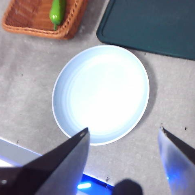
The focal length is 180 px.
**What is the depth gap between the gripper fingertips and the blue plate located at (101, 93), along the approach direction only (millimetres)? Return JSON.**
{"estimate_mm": 234}

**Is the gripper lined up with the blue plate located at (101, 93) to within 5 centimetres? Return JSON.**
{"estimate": false}

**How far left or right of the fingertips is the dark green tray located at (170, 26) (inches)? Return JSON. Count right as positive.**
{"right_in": 3.6}

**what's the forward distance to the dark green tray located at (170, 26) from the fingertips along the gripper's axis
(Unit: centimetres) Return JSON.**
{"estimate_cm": 27.9}

